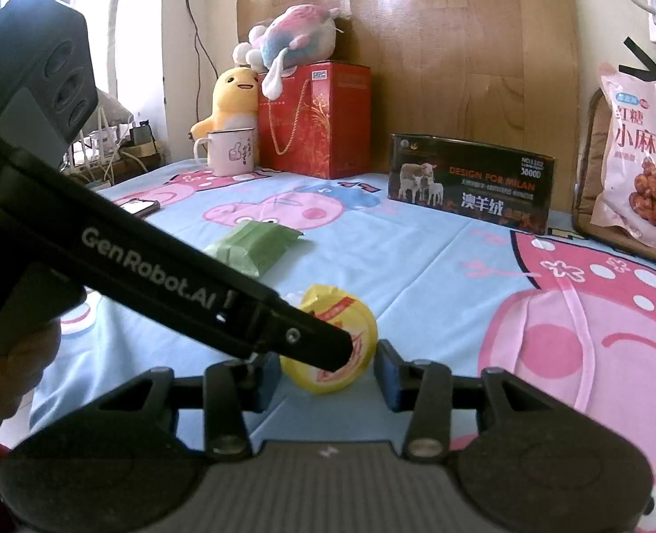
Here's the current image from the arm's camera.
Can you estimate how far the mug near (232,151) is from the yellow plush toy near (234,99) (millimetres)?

Approximately 127 millimetres.

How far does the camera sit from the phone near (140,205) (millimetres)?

About 404 millimetres from the camera.

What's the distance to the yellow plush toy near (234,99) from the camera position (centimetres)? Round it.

About 58 centimetres from the camera.

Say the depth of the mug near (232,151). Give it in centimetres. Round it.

55 centimetres, roughly.

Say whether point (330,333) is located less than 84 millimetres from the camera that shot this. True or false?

false

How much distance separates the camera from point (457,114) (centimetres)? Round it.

48 centimetres, roughly.

